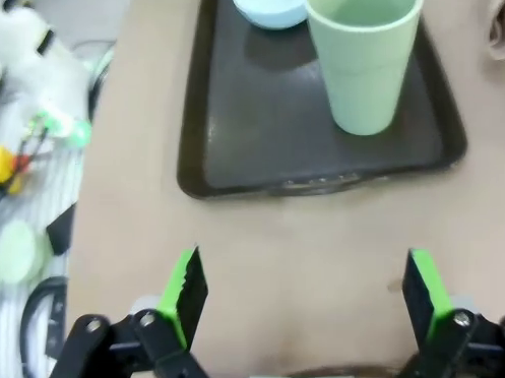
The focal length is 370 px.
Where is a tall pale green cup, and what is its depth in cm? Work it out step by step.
Location: (363, 0)
Opposite edges: (311, 33), (408, 55)
Size in the image = √((408 - 311)² + (55 - 33)²) = 99 px
True size ≈ 7.3 cm
Distance from the camera = focal length × true size / size in the image = 370 × 7.3 / 99 = 27.3 cm
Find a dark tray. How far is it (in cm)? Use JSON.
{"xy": [261, 133], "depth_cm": 38.7}
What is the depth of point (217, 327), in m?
0.303
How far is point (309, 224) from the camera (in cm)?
33.7
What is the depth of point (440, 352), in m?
0.077
